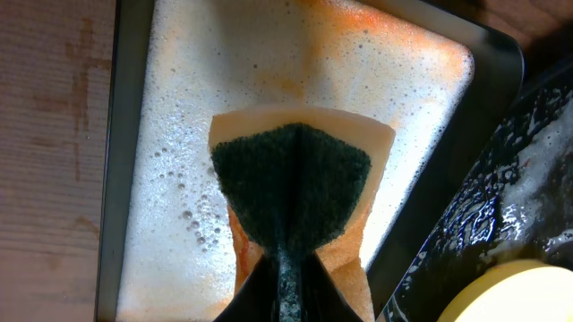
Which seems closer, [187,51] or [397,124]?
[187,51]

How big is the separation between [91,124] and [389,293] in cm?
25.1

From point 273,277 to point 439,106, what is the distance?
0.551 feet

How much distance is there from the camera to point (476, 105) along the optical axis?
19.3cm

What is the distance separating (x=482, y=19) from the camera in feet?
0.558

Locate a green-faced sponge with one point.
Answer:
(295, 179)

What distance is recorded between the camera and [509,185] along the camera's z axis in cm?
22.7

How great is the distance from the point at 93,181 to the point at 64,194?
0.020 m

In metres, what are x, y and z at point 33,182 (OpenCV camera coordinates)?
(-0.147, 0.012, 0.165)

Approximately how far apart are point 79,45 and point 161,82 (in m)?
0.040

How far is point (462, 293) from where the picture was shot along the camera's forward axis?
266 mm

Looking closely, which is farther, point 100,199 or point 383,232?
point 383,232

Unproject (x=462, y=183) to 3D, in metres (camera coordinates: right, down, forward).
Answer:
(0.127, 0.016, 0.212)

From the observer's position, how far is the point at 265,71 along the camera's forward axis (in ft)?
0.527

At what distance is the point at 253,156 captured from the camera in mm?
88

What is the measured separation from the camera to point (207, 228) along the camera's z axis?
0.199m

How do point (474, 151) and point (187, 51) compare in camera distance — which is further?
point (474, 151)

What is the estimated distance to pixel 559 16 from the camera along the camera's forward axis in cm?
17.8
